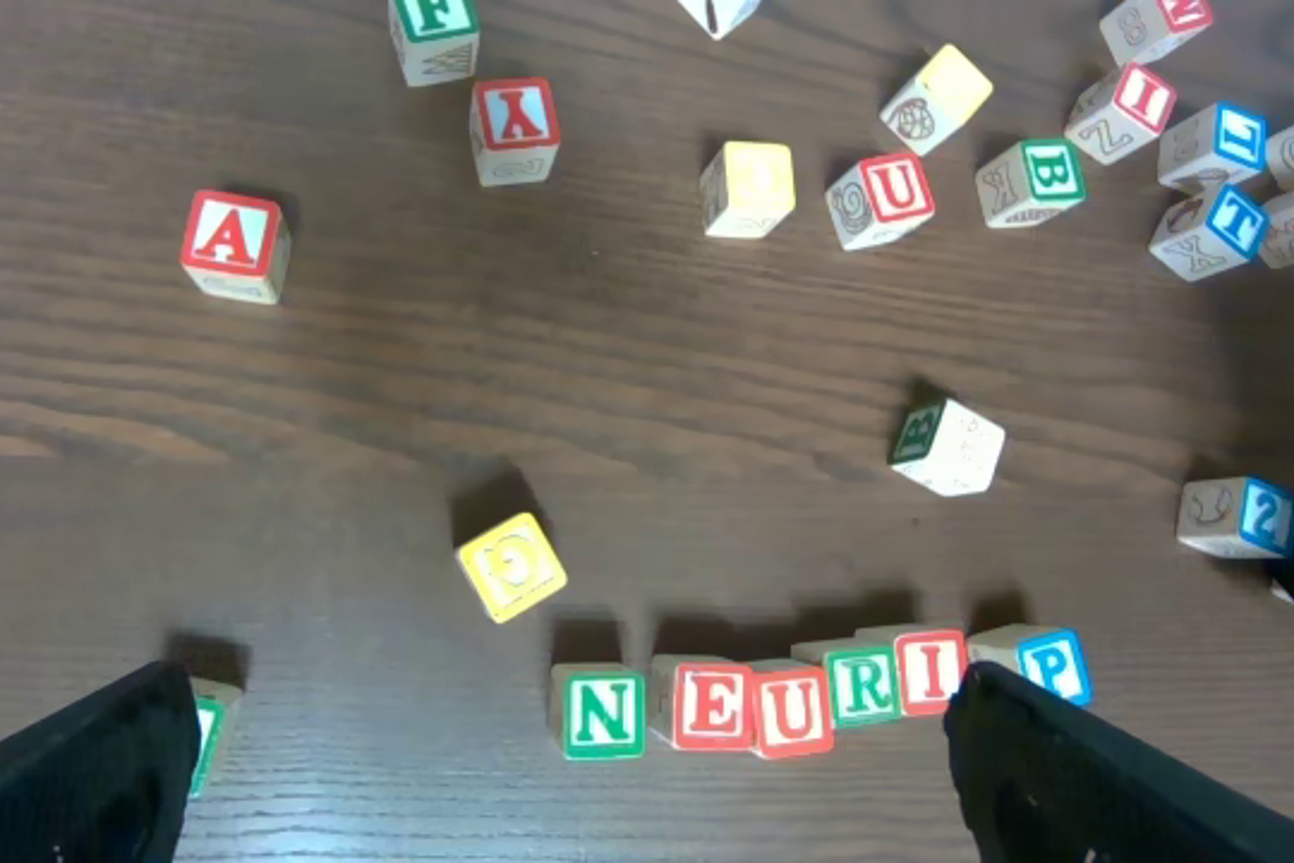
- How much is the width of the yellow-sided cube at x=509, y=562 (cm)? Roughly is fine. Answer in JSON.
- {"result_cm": 3}
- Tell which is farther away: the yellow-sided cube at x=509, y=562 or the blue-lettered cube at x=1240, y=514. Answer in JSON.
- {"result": "blue-lettered cube"}
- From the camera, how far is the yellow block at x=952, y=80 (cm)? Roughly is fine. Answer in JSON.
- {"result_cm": 35}
